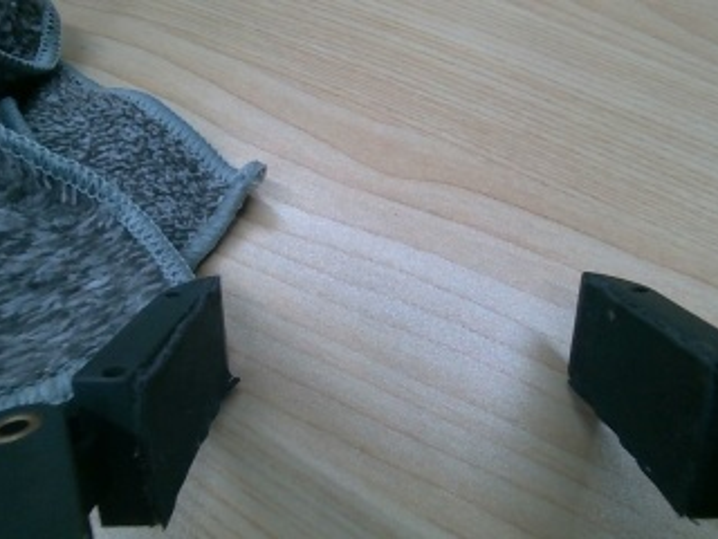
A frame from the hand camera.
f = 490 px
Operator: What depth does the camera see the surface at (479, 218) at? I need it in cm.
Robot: The surface at (479, 218) sits about 14.1cm away.
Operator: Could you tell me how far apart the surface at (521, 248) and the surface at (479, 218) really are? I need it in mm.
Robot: About 15mm apart.
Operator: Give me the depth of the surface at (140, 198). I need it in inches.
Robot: 5.4in.
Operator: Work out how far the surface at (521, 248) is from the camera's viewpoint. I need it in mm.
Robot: The depth is 137mm.
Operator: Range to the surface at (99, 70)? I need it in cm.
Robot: Somewhere near 16.6cm.
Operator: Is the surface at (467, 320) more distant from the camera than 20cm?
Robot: No
